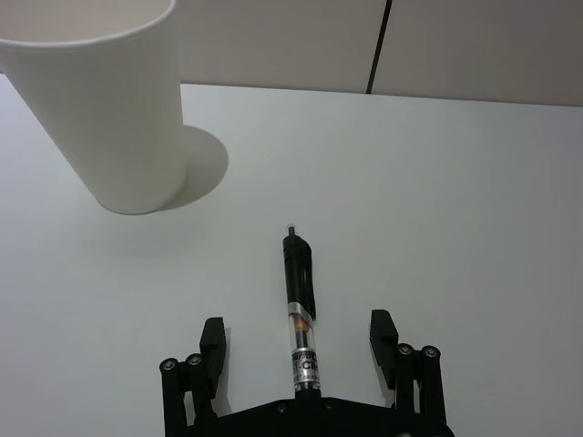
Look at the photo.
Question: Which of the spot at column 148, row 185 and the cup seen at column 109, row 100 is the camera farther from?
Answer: the spot at column 148, row 185

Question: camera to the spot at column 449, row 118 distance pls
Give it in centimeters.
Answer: roughly 30.1 cm

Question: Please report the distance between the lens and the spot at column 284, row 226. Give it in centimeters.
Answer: roughly 23.3 cm

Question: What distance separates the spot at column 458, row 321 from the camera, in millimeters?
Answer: roughly 198 mm

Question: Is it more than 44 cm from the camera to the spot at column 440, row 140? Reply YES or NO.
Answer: NO

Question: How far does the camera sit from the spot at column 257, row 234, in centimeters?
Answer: roughly 22.9 cm

